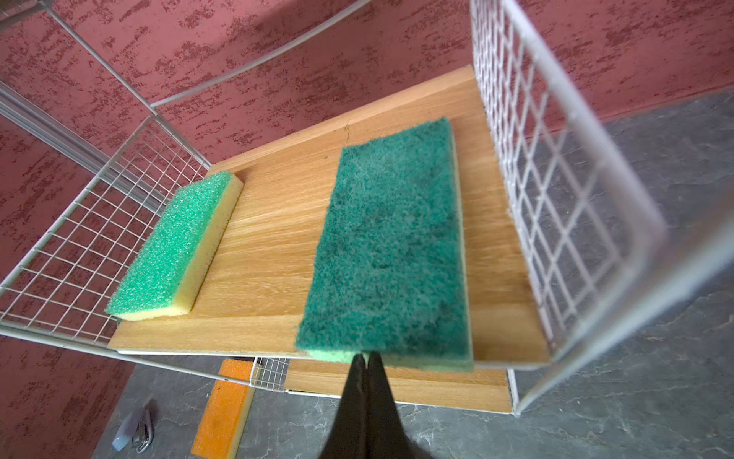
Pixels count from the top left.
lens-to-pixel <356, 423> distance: 64 mm.
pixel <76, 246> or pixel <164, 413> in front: Pixel <164, 413>.
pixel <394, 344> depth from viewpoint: 90 mm.
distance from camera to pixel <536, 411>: 266 mm.
